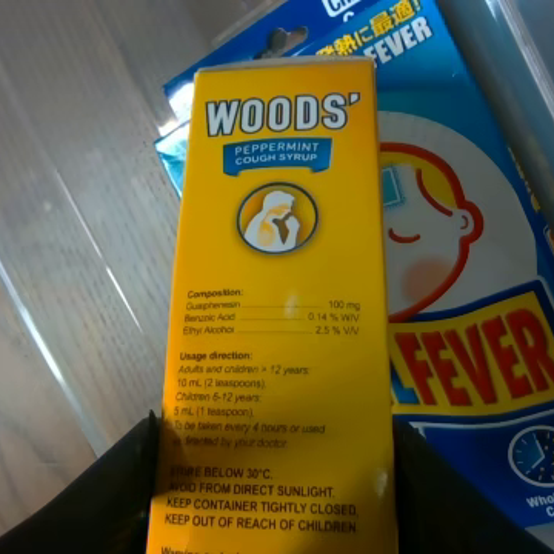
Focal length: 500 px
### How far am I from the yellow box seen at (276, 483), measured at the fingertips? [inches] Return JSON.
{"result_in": 0.6}

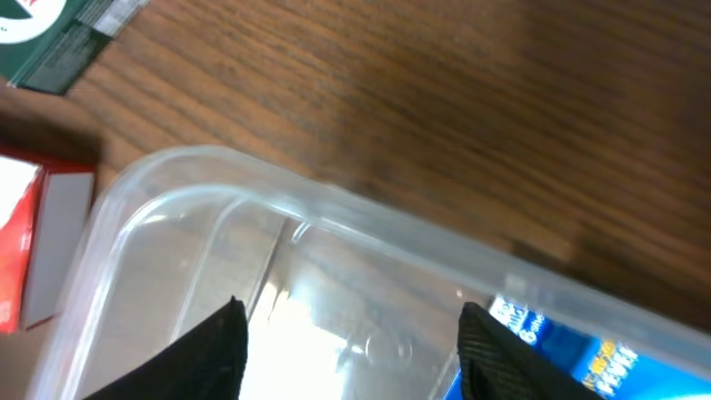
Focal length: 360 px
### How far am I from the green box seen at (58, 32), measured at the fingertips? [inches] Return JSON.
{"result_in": 6.0}

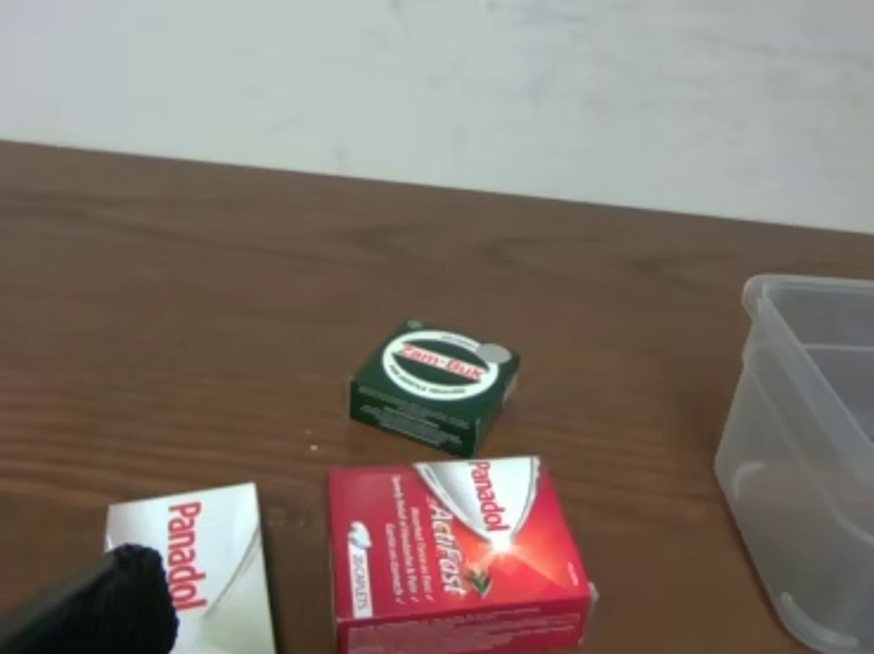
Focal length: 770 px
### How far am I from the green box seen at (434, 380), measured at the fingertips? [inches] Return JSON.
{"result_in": 10.6}

